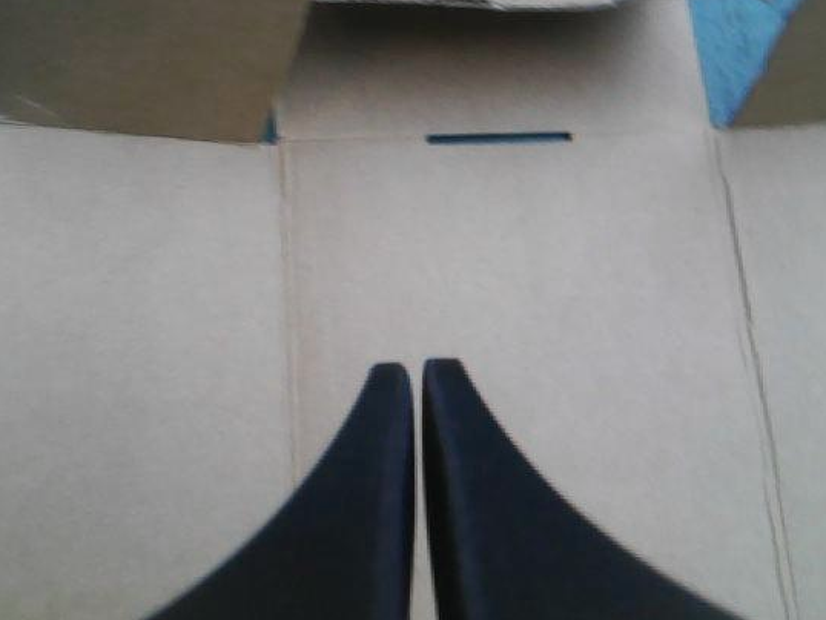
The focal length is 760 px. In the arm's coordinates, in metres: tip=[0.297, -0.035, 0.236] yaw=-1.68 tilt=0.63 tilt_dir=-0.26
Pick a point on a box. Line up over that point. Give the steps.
Box: at (194, 298)
Where the gripper would land: (365, 419)
Gap right in the image ≈ -0.064 m
Gap up in the image ≈ 0.046 m
Image right, in the arm's axes = (cos(yaw), sin(yaw)) = (cos(-1.68), sin(-1.68)) = (-0.109, -0.994)
Image up, in the arm's axes = (-sin(yaw), cos(yaw)) = (0.994, -0.109)
Move = gap right · image right + gap up · image up = -0.064 · (-0.109, -0.994) + 0.046 · (0.994, -0.109) = (0.053, 0.059) m
New position = tip + move = (0.297, -0.035) + (0.053, 0.059) = (0.350, 0.024) m
Length of the move = √(0.053² + 0.059²) = 0.079 m
Lined up to begin with (within 0.02 m)? 0.079 ≥ 0.02, so no
